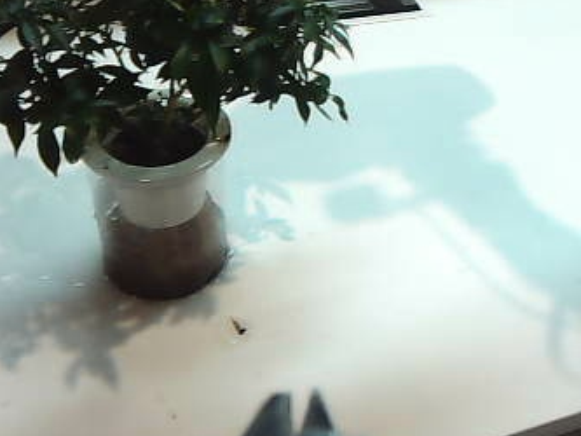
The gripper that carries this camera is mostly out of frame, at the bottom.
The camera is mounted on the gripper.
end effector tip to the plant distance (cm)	41
